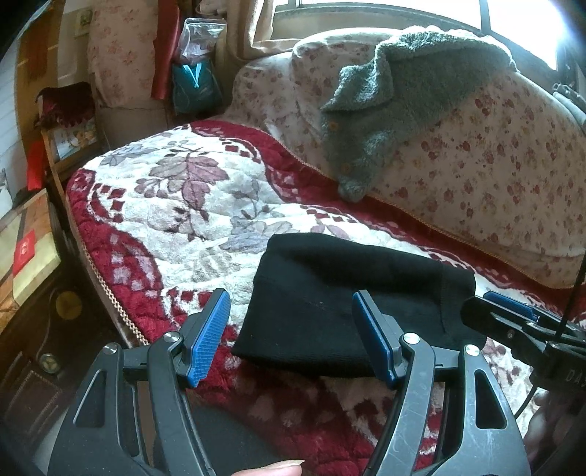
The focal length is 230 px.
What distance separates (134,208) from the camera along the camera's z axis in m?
0.292

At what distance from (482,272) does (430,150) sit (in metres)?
0.301

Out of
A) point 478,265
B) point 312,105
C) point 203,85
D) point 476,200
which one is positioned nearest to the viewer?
point 478,265

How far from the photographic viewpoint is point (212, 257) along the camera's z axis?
327 mm

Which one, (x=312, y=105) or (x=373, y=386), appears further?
(x=312, y=105)

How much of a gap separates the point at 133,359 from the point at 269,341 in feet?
0.380

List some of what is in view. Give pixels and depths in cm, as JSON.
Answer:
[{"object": "grey fleece jacket", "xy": [396, 95], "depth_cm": 41.5}, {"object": "teal bag", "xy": [193, 87], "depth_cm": 65.4}, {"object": "black pants", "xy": [340, 289], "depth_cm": 21.5}]

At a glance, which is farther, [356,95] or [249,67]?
[249,67]

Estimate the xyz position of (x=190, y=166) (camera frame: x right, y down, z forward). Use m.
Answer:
(-0.189, -0.140, 0.383)

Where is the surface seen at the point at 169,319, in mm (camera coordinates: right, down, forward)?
(-149, 99, 240)

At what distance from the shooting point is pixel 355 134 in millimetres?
474

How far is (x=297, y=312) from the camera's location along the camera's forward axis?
0.607 ft

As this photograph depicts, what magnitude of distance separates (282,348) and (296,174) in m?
0.442

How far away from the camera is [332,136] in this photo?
504 millimetres

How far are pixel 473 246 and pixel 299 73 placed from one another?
0.678 metres

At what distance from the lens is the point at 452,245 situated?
0.397 m

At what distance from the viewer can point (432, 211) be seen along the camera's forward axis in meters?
0.439

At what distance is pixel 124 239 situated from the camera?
0.886 feet
